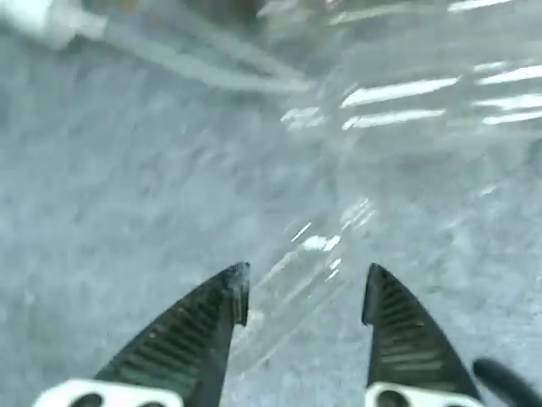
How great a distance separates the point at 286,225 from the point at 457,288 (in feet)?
0.316

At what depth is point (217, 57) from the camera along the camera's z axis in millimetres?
172

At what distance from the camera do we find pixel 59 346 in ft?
0.784

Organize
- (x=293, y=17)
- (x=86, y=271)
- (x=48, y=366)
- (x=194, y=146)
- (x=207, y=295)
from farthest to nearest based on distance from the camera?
(x=48, y=366) > (x=86, y=271) > (x=194, y=146) > (x=293, y=17) > (x=207, y=295)

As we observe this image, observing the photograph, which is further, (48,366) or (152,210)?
(48,366)

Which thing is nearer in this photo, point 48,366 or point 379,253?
point 379,253

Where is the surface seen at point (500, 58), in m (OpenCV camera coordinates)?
(0.094, -0.062, 0.163)

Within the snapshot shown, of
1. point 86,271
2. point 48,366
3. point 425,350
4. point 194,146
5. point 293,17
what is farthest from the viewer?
point 48,366

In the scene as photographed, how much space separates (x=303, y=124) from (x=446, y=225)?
88 mm

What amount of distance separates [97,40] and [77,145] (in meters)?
0.052

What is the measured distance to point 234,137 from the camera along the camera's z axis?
7.26 inches

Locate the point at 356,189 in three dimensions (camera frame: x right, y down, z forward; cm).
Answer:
(3.8, -0.7, 18.9)

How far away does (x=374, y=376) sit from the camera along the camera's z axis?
0.083 metres

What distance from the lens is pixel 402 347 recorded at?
9.0 cm

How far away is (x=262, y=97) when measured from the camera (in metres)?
0.177

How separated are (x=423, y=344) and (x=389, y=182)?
107 millimetres

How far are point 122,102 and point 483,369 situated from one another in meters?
0.241

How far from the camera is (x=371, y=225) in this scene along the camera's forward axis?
0.195 metres

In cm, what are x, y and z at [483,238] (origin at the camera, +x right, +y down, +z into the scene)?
(10.2, 1.7, 19.2)

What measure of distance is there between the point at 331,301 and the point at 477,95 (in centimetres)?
12.5

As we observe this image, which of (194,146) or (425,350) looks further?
(194,146)

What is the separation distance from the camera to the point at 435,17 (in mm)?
160

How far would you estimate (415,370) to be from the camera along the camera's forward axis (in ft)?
0.272
